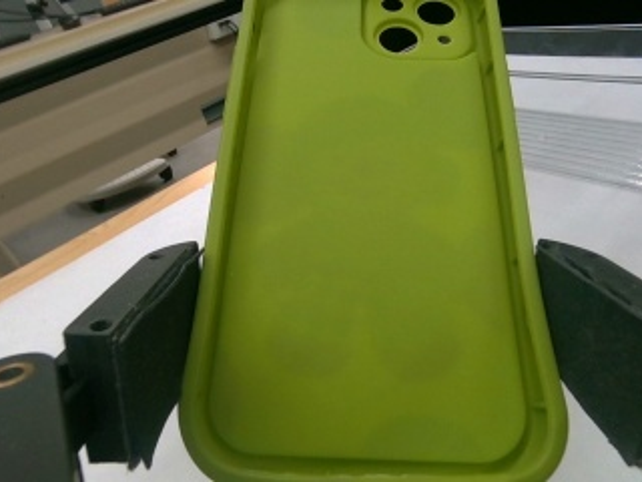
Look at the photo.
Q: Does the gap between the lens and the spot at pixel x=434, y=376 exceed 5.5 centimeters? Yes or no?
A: Yes.
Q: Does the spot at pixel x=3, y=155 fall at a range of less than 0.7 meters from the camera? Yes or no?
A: No.
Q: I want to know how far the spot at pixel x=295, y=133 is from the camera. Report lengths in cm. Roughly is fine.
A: About 11 centimeters from the camera.
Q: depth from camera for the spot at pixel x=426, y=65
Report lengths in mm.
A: About 116 millimeters.
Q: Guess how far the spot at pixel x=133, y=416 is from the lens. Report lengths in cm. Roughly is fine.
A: It's 6 centimeters away.
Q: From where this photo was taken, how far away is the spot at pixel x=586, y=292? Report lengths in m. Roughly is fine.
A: Approximately 0.07 meters.
